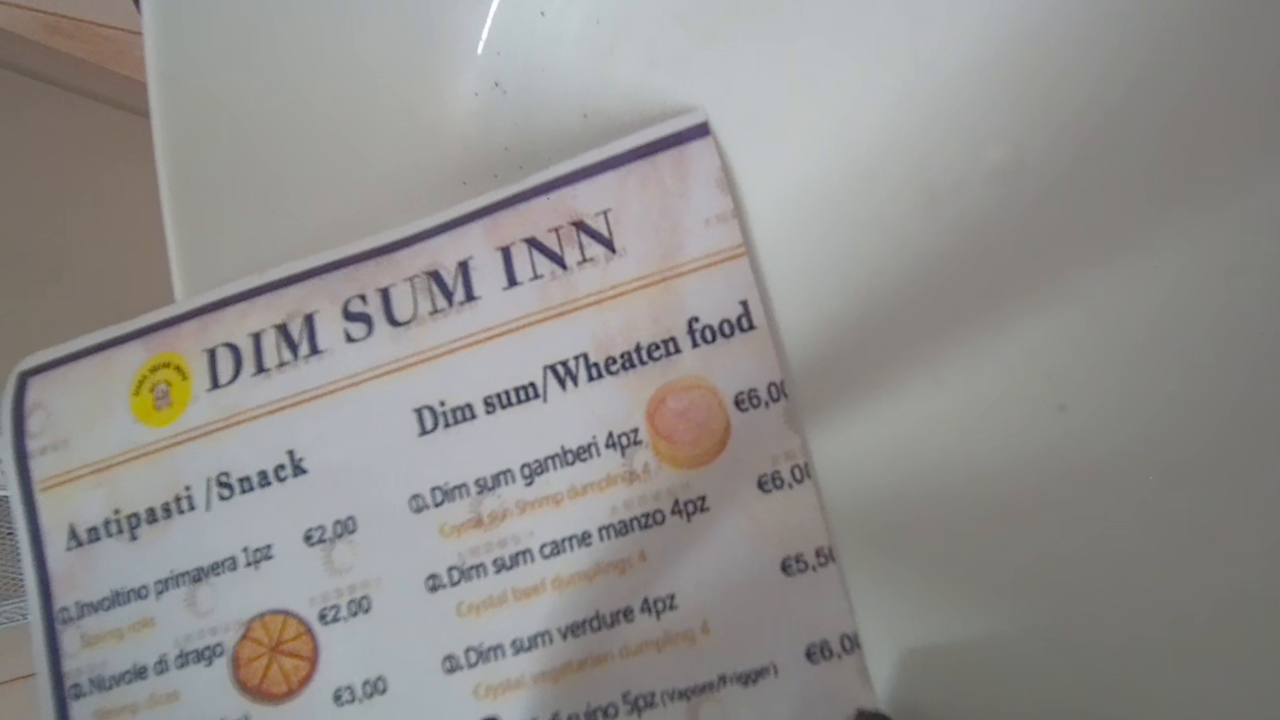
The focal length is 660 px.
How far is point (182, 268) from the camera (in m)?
0.133
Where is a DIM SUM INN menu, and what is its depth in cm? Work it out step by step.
Pixel: (414, 514)
Edge pixels: (36, 648), (830, 542)
Apparent span = √((830 - 36)² + (648 - 542)²) = 801 px
Actual span ≈ 14.2 cm
Depth = focal length · actual span / apparent span = 660 · 14.2 / 801 = 11.7 cm
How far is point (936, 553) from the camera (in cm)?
9.3
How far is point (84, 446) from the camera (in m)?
0.121
